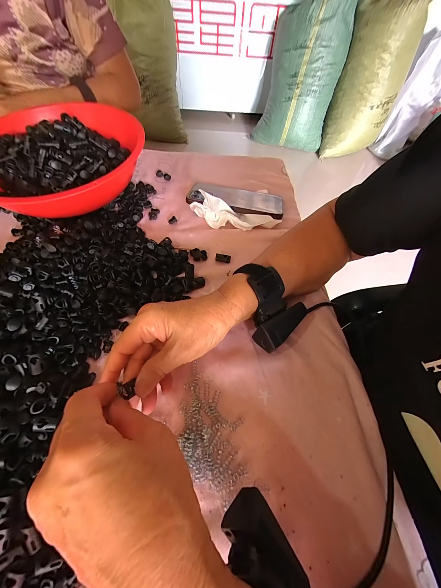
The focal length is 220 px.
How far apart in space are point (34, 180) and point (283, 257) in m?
0.348

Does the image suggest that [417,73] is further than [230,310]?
Yes

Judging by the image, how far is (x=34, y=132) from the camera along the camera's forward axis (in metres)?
0.312

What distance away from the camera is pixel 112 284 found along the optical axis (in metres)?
0.270

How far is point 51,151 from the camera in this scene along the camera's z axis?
0.302 metres

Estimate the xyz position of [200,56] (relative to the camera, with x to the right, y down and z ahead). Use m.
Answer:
(-0.121, -1.437, 1.360)

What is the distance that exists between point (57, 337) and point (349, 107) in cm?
172.7

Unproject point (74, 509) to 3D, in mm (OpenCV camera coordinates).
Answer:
(-72, 106, 110)

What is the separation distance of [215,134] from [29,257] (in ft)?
5.992

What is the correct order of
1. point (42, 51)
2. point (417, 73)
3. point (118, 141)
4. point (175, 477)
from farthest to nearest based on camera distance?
point (417, 73)
point (42, 51)
point (118, 141)
point (175, 477)

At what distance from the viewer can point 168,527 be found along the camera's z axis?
10.9 centimetres

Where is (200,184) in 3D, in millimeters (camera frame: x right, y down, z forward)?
(-36, -198, 408)

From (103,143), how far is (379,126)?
164.5cm

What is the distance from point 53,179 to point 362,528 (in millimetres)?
513

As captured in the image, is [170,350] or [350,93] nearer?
[170,350]

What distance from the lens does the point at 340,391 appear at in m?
0.256

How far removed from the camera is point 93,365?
254 mm

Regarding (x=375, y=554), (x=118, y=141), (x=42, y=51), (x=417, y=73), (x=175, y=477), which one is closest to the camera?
(x=175, y=477)

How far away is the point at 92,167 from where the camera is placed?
1.033 feet

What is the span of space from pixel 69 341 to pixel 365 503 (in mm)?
335

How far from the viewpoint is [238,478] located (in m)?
0.210

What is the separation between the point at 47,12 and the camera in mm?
418

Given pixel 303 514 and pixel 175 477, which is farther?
pixel 303 514
